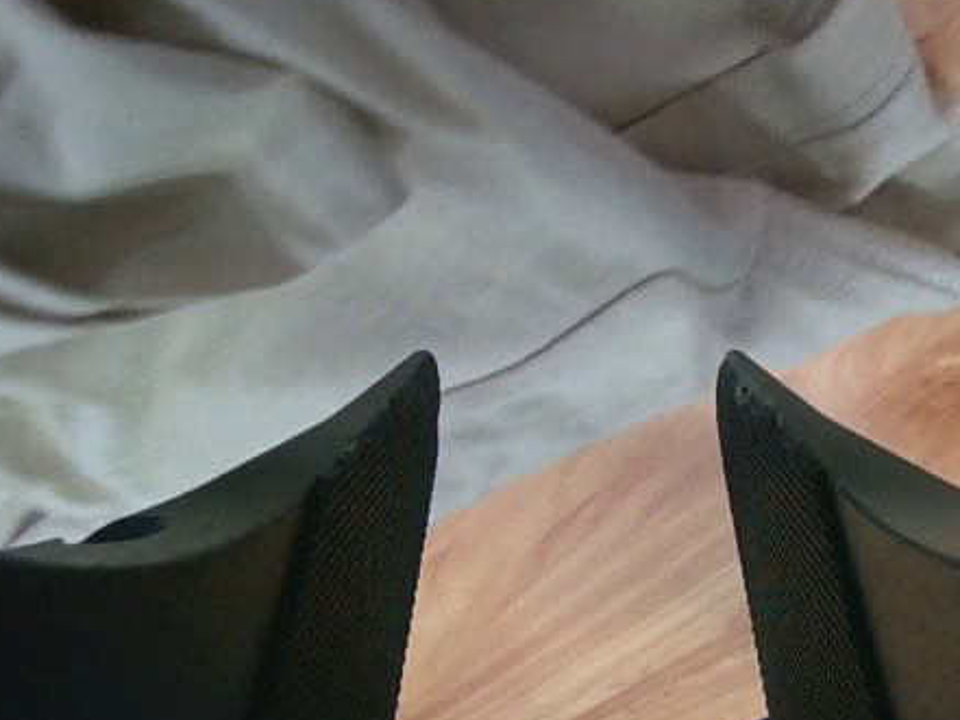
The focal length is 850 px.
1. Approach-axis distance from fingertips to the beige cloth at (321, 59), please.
About 2.1 centimeters.
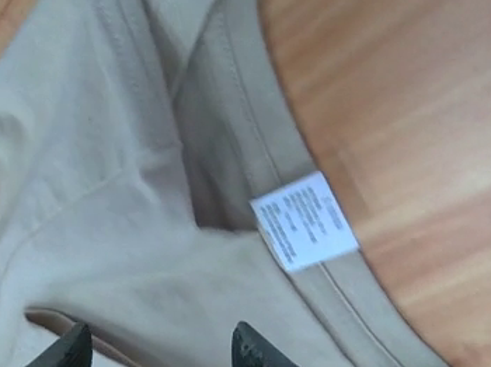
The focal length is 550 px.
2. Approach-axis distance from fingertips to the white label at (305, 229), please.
About 5.6 centimeters.
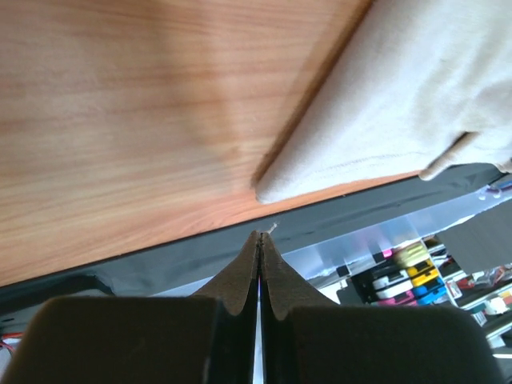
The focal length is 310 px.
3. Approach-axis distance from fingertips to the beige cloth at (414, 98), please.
About 2.3 centimeters.
